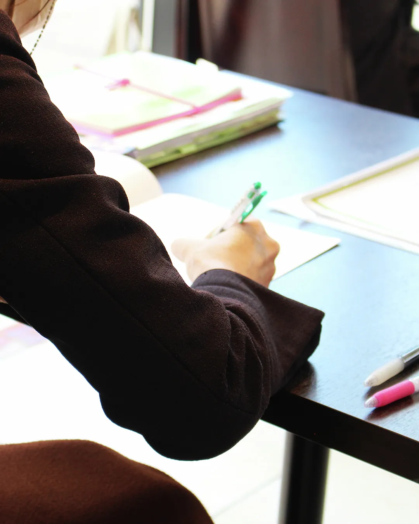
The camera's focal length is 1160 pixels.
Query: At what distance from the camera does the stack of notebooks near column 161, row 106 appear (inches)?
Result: 56.1 inches
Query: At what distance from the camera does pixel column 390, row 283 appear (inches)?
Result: 39.8 inches
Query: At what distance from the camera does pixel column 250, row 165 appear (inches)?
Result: 50.8 inches
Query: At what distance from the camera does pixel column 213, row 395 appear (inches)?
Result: 32.0 inches
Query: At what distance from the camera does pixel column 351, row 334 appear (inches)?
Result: 36.7 inches
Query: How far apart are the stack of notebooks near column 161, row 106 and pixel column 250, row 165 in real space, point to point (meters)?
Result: 0.190 meters
